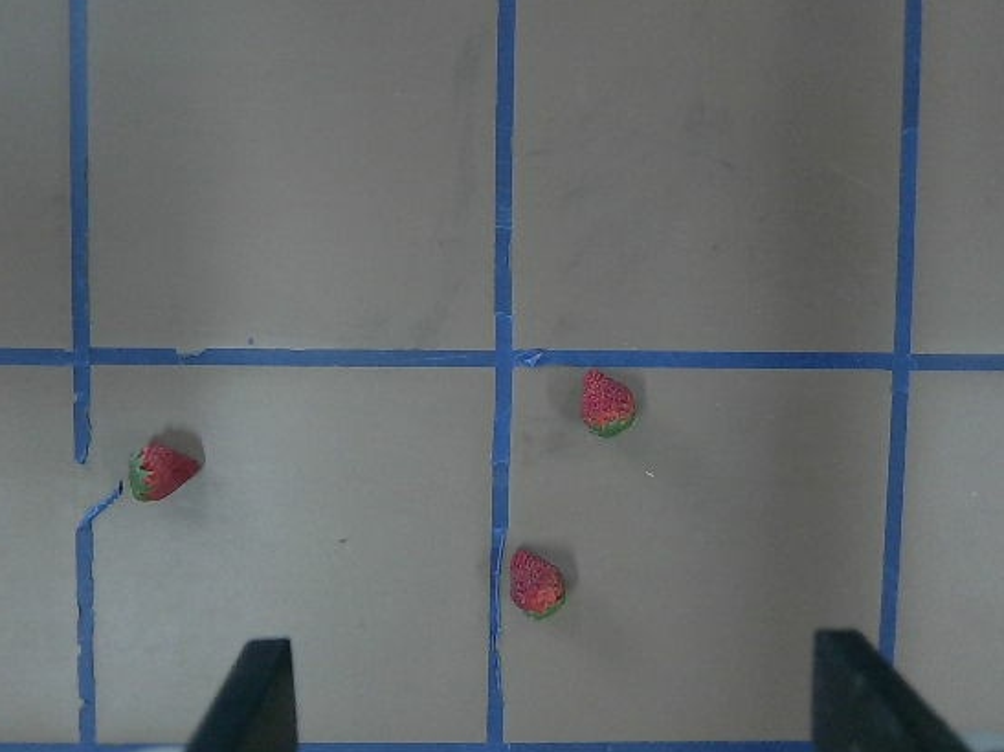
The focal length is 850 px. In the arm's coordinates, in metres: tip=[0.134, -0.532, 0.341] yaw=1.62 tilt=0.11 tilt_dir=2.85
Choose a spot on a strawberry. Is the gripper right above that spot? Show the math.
Strawberry: at (610, 404)
Spot straight below the gripper: (490, 444)
Offset right in the picture ≈ 0.067 m
Offset up in the picture ≈ 0.024 m
Picture right, in the arm's axes = (cos(yaw), sin(yaw)) = (cos(1.62), sin(1.62)) = (-0.049, 0.999)
Picture up, in the arm's axes = (-sin(yaw), cos(yaw)) = (-0.999, -0.049)
Move = offset right * picture right + offset up * picture up = 0.067 * (-0.049, 0.999) + 0.024 * (-0.999, -0.049) = (-0.027, 0.066) m
Goal = tip + move = (0.134, -0.532) + (-0.027, 0.066) = (0.107, -0.466) m
Length of the move = sqrt((-0.027)^2 + 0.066^2) = 0.071 m
Lined up (within 0.02 m)? 0.071 >= 0.02, so no
